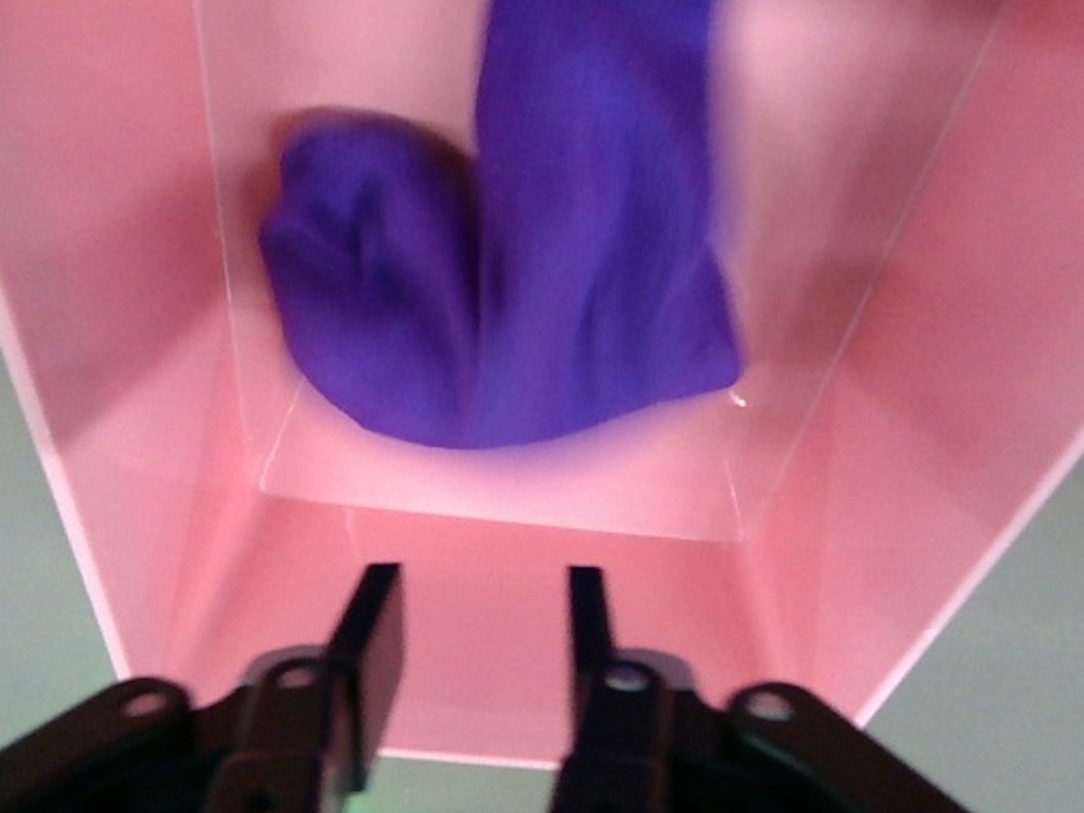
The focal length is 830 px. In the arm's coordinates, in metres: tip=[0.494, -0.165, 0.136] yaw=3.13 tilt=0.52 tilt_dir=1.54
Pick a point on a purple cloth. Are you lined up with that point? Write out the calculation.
Purple cloth: at (531, 298)
Going straight down, the gripper lands at: (507, 296)
Offset right in the picture ≈ 0.007 m
Offset up in the picture ≈ 0.000 m
Picture right, in the arm's axes = (cos(yaw), sin(yaw)) = (cos(3.13), sin(3.13)) = (-1.000, 0.012)
Picture up, in the arm's axes = (-sin(yaw), cos(yaw)) = (-0.012, -1.000)
Move = offset right * picture right + offset up * picture up = 0.007 * (-1.000, 0.012) + 0.000 * (-0.012, -1.000) = (-0.007, 0.000) m
New position = tip + move = (0.494, -0.165) + (-0.007, 0.000) = (0.487, -0.165) m
Distance to move = sqrt((-0.007)^2 + 0.000^2) = 0.007 m
Lined up (within 0.02 m)? 0.007 < 0.02, so yes
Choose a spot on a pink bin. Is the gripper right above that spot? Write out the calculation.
Pink bin: at (969, 58)
Going straight down, the gripper lands at: (507, 296)
Offset right in the picture ≈ 0.134 m
Offset up in the picture ≈ 0.063 m
Picture right, in the arm's axes = (cos(yaw), sin(yaw)) = (cos(3.13), sin(3.13)) = (-1.000, 0.012)
Picture up, in the arm's axes = (-sin(yaw), cos(yaw)) = (-0.012, -1.000)
Move = offset right * picture right + offset up * picture up = 0.134 * (-1.000, 0.012) + 0.063 * (-0.012, -1.000) = (-0.135, -0.061) m
New position = tip + move = (0.494, -0.165) + (-0.135, -0.061) = (0.359, -0.226) m
Distance to move = sqrt((-0.135)^2 + (-0.061)^2) = 0.148 m
Lined up (within 0.02 m)? 0.148 >= 0.02, so no
